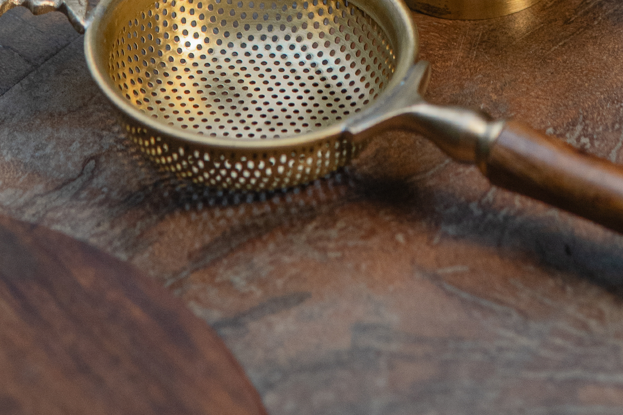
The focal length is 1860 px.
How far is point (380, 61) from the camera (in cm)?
36.4
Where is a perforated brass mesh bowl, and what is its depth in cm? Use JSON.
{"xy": [247, 60], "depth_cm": 37.5}
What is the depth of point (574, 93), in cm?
37.2
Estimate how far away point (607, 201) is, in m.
0.32
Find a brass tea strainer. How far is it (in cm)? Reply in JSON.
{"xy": [358, 78], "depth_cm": 36.7}
